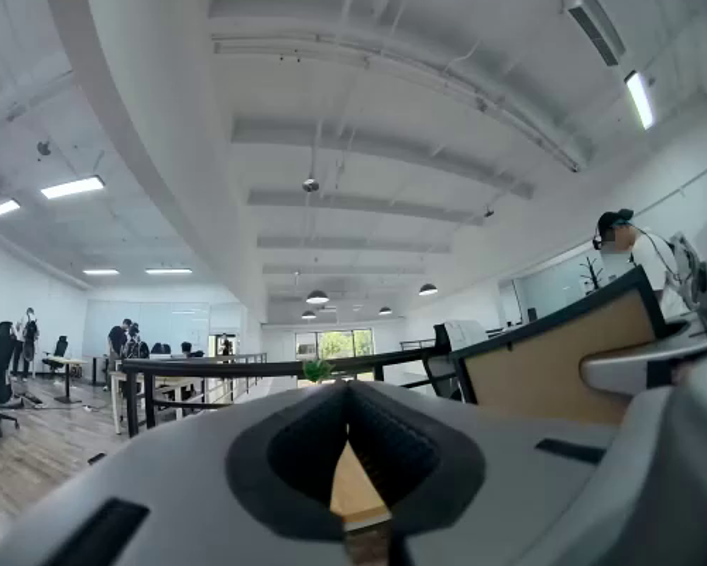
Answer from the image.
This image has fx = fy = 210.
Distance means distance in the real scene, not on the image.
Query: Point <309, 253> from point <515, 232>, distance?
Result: As the crow flies, point <309, 253> to point <515, 232> is 16.9 ft.
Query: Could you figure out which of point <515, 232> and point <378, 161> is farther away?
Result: Of point <515, 232> and point <378, 161>, the more distant from the viewpoint is point <515, 232>.
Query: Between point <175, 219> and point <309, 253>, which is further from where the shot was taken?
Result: Ranking point <309, 253> and point <175, 219> by depth, the farther comes out as point <309, 253>.
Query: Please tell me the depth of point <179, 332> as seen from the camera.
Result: From the lens, point <179, 332> is about 14.6 ft away.
